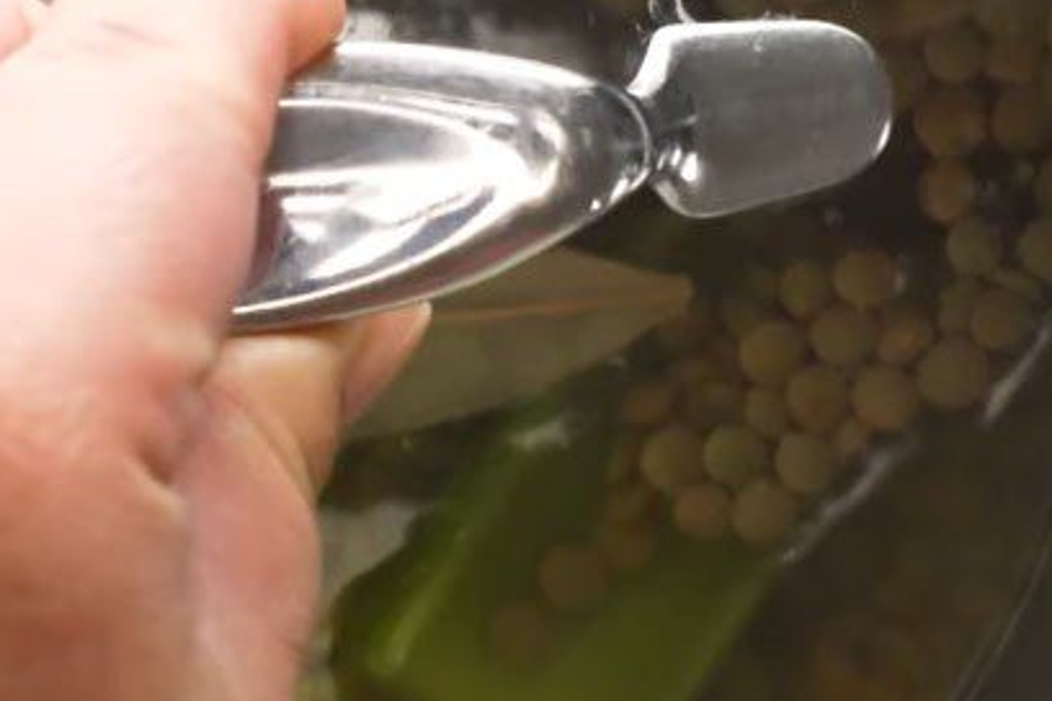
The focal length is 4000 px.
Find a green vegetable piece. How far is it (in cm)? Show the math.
Pixel: (584, 655)
Endpoints: (372, 573), (712, 666)
Apparent size = √((712 − 372)² + (666 − 573)²) = 352 px
True size ≈ 3.5 cm
Depth = focal length × true size / apparent size = 4000 × 3.5 / 352 = 39.8 cm
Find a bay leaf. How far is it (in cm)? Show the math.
Pixel: (524, 336)
Endpoints: (354, 426), (687, 279)
Apparent size = √((687 − 354)² + (426 − 279)²) = 364 px
True size ≈ 3.6 cm
Depth = focal length × true size / apparent size = 4000 × 3.6 / 364 = 39.6 cm
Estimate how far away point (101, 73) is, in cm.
28.8
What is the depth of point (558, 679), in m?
0.400
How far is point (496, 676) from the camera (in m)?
0.400
